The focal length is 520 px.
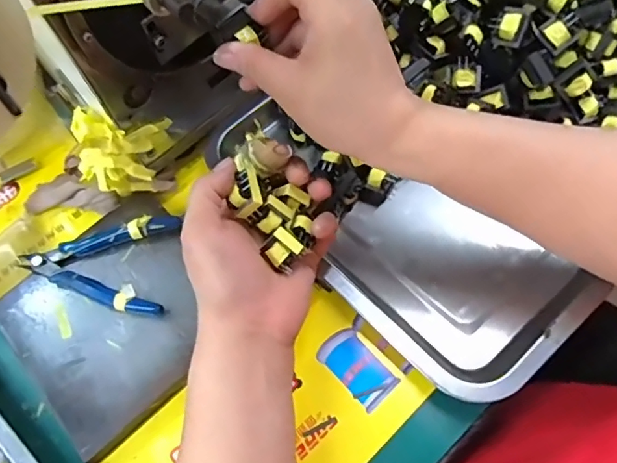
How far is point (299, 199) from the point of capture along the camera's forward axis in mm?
331

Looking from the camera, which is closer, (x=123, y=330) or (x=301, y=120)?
(x=301, y=120)

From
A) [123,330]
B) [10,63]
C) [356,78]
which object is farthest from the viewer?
[123,330]

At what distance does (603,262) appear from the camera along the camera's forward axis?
0.993ft

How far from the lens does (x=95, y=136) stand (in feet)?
1.16

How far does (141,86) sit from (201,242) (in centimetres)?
12.8

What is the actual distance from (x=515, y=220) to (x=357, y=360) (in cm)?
13.3

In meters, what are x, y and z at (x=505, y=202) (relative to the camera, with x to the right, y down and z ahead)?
(0.113, -0.016, 0.302)

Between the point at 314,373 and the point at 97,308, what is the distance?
161mm

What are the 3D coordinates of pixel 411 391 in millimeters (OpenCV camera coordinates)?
(65, 103, 330)

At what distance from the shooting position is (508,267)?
1.204 feet

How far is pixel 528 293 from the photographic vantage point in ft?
1.19

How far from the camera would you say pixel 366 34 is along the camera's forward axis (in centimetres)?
27.3

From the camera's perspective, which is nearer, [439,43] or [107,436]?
[107,436]

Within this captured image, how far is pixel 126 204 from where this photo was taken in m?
0.40

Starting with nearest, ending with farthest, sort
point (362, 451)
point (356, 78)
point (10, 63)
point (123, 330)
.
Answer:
point (10, 63), point (356, 78), point (362, 451), point (123, 330)

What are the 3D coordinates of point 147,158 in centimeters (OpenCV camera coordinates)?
(-12.4, -5.6, 39.4)

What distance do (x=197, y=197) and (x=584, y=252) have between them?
8.81 inches

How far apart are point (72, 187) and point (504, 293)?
339 millimetres

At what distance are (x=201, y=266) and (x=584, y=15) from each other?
0.31 metres

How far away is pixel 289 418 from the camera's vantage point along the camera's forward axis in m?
0.29

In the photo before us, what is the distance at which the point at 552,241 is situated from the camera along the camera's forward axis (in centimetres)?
30.8

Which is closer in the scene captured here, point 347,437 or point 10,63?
point 10,63
